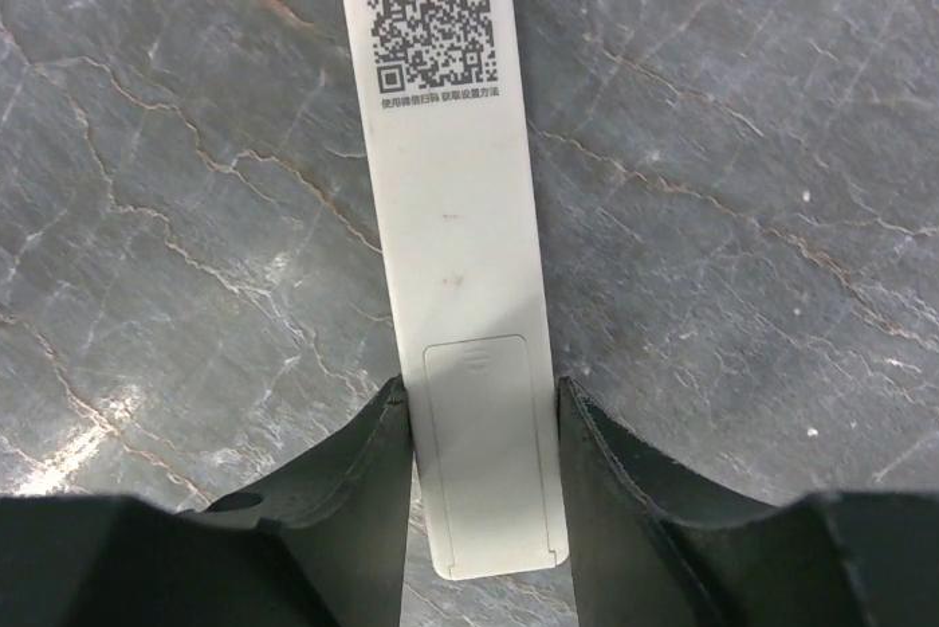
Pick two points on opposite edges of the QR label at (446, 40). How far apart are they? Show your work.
Physical size ≈ 2.5 cm
Edge pixels: (373, 48), (493, 36)
Size in the image = √((493 − 373)² + (48 − 36)²) = 121 px
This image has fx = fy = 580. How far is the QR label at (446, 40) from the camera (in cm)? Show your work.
Distance from the camera = focal length × physical size / size in the image = 580 × 2.5 / 121 = 12.0 cm
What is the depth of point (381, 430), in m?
0.10
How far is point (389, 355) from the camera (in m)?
0.16
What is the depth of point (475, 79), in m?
0.12
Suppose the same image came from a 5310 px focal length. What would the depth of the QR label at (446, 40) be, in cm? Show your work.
Distance from the camera = focal length × physical size / size in the image = 5310 × 2.5 / 121 = 109.7 cm
